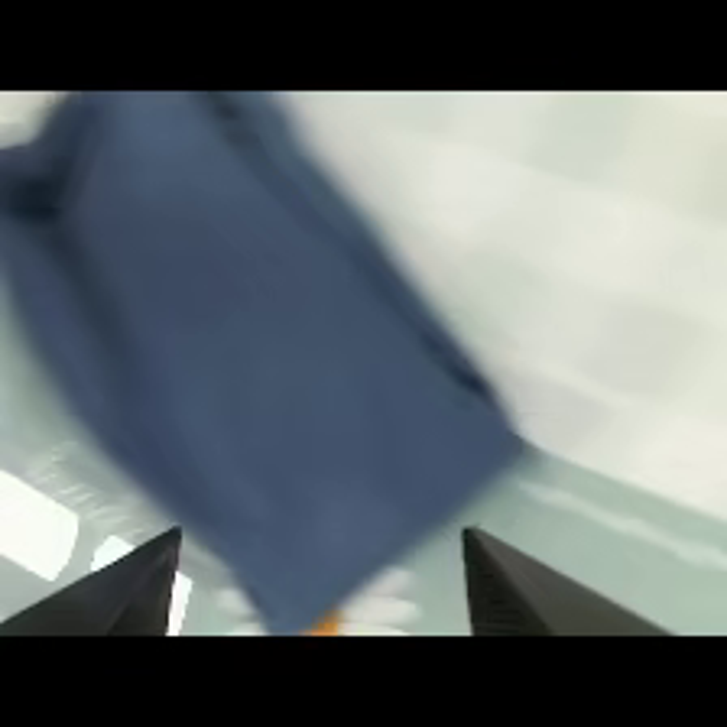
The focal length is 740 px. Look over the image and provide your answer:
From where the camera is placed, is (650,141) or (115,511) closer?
(650,141)

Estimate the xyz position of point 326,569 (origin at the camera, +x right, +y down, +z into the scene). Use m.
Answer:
(0.006, 0.093, 0.416)

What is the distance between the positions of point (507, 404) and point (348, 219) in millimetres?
123

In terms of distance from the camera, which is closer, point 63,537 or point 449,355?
point 449,355

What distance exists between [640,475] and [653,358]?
0.05m

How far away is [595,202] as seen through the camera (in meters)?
0.33

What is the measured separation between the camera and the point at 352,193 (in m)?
0.38

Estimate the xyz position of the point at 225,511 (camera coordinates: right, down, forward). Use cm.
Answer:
(-5.3, 6.4, 44.1)

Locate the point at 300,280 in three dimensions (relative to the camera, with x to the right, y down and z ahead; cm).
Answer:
(-0.8, -6.5, 39.5)

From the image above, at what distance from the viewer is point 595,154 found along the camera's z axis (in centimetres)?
32.3

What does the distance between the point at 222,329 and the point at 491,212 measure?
0.523 feet

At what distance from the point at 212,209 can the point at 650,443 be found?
0.25 meters

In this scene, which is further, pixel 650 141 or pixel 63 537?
pixel 63 537

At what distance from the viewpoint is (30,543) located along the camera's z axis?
0.53m

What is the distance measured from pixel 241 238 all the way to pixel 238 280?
2.3cm

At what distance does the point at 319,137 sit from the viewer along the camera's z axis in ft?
1.24

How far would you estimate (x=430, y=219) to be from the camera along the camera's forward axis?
36.1cm

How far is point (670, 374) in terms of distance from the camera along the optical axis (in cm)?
32.7

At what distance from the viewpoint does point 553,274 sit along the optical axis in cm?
34.0

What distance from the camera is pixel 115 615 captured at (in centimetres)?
14.6

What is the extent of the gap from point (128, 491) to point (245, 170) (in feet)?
0.71
